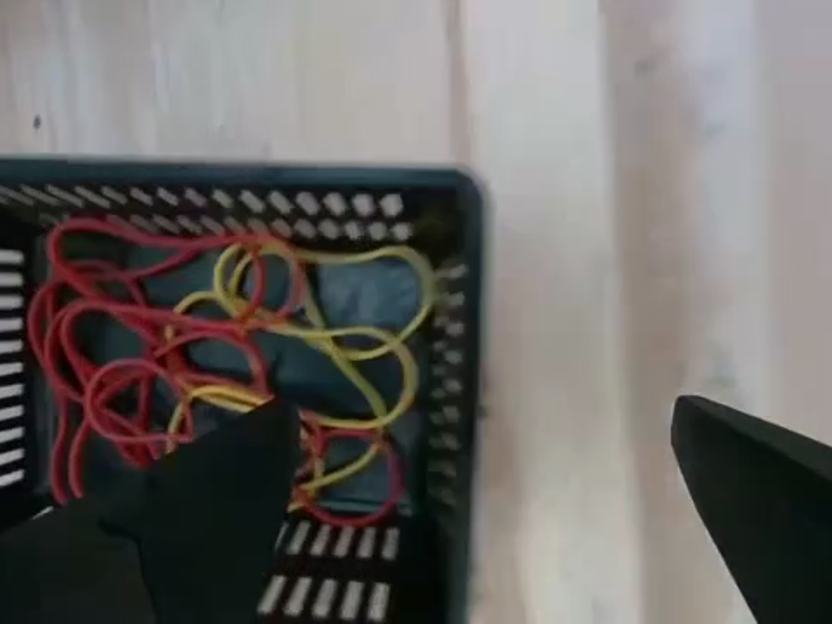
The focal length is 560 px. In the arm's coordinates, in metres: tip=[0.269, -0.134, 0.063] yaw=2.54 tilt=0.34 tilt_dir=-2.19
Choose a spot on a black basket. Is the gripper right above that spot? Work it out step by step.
Black basket: pixel (463, 347)
Spot straight below the gripper: (473, 393)
Error right in the picture: about -0.003 m
Error up in the picture: about 0.011 m
Picture right, in the arm's axes = (cos(yaw), sin(yaw)) = (cos(2.54), sin(2.54)) = (-0.824, 0.566)
Picture up, in the arm's axes = (-sin(yaw), cos(yaw)) = (-0.566, -0.824)
Move = error right * picture right + error up * picture up = -0.003 * (-0.824, 0.566) + 0.011 * (-0.566, -0.824) = (-0.004, -0.011) m
Target = tip + move = (0.269, -0.134) + (-0.004, -0.011) = (0.265, -0.145) m
Distance to move = sqrt((-0.004)^2 + (-0.011)^2) = 0.012 m
Lined up (within 0.02 m)? 0.012 < 0.02, so yes
